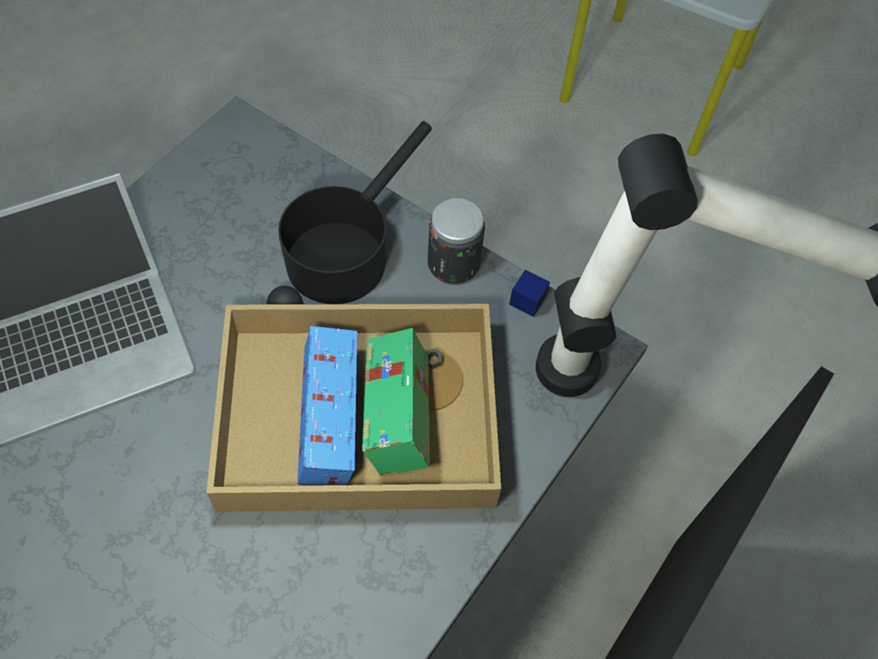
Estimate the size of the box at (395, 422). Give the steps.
Physical size ≈ 21.4 cm
Edges: (395, 332), (395, 474)
Size in pixels = 474 - 332 = 142 px
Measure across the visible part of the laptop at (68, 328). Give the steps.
Physical size ≈ 32.3 cm
Edges: (21, 202), (98, 409)
Size in pixels = √((98 - 21)² + (409 - 202)²) = 221 px
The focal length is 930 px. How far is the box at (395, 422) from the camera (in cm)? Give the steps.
Distance from the camera = focal length × physical size / size in pixels = 930 × 21.4 / 142 = 140.2 cm
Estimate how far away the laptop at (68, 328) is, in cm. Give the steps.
Distance from the camera = focal length × physical size / size in pixels = 930 × 32.3 / 221 = 135.9 cm
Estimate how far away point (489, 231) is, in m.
2.346
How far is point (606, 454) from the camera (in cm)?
204.9
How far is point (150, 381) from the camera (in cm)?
140.6
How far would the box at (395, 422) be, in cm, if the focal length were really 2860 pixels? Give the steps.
Distance from the camera = focal length × physical size / size in pixels = 2860 × 21.4 / 142 = 431.0 cm
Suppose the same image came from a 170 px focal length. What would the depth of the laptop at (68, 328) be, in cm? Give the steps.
Distance from the camera = focal length × physical size / size in pixels = 170 × 32.3 / 221 = 24.8 cm
